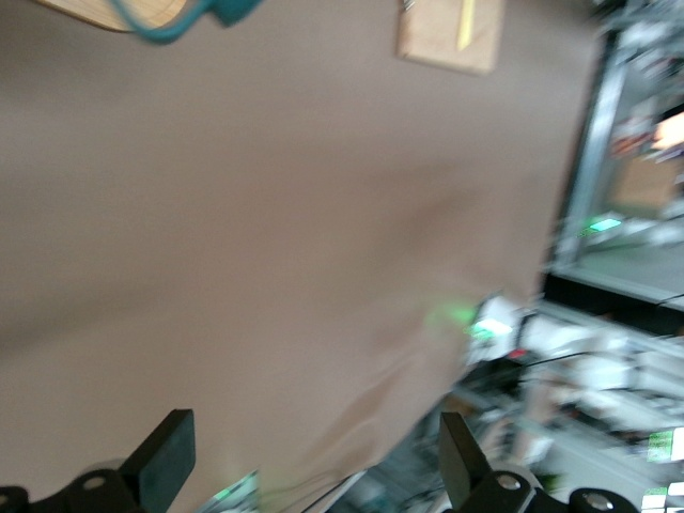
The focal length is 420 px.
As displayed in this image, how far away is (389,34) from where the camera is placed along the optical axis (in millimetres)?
601

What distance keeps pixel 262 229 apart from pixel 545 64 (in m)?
1.005

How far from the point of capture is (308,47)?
0.499 meters

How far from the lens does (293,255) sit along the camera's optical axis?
0.582 m

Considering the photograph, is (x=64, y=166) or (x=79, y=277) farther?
(x=79, y=277)

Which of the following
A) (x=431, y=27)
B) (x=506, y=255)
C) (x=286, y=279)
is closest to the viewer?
(x=286, y=279)

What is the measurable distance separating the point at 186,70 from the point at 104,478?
0.388 metres

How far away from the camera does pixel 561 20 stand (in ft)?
3.640

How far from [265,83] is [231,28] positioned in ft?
0.216

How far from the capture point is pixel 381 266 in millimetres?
766

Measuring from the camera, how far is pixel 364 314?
772 millimetres

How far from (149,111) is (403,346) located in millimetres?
719

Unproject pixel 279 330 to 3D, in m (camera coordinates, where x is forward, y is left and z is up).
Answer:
(0.606, 0.096, -0.102)

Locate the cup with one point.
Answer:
[232,6]

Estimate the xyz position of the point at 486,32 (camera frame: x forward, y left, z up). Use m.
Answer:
(0.783, -0.270, 0.436)

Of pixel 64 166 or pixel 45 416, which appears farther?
pixel 45 416

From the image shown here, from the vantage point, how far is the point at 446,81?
75.6 cm

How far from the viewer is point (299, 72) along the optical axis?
499 mm
